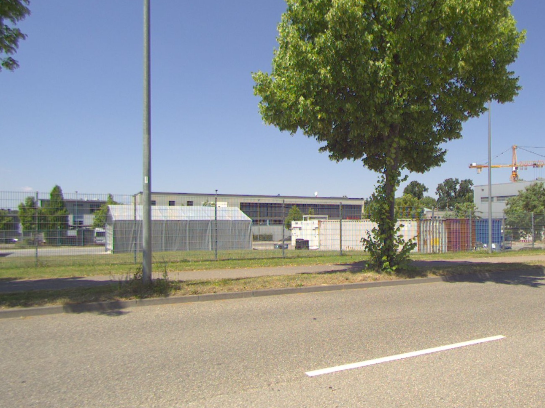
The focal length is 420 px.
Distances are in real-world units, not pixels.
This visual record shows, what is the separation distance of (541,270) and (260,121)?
8.74 m

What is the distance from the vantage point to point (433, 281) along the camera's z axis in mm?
9293

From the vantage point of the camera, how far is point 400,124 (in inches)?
420

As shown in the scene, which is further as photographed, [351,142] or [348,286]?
[351,142]

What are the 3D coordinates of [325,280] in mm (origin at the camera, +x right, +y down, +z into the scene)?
(1105, 1538, 8585)

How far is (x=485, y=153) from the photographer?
1847cm

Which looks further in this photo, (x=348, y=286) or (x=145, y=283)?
(x=348, y=286)

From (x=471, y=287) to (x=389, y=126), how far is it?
4.21 metres

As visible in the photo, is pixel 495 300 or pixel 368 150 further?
pixel 368 150

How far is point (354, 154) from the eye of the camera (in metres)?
11.7

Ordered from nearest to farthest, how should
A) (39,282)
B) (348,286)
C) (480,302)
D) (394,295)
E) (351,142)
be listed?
(480,302) → (394,295) → (348,286) → (39,282) → (351,142)

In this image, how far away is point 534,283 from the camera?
28.9 feet

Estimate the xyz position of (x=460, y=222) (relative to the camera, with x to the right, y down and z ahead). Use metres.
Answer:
(11.80, 1.12, 24.86)

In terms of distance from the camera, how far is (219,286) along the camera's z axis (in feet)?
25.7

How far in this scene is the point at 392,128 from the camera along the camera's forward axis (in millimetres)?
10109

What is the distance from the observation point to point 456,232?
24783mm

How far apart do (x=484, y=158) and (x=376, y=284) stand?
42.6 feet

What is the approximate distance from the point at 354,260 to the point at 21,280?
868 centimetres

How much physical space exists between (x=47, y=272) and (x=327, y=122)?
24.8 ft

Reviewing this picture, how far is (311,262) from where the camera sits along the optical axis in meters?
13.0

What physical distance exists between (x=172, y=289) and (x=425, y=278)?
5.77m

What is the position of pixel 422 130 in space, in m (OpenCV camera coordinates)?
(4.45, -2.11, 11.91)

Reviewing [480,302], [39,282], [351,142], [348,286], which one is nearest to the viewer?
[480,302]
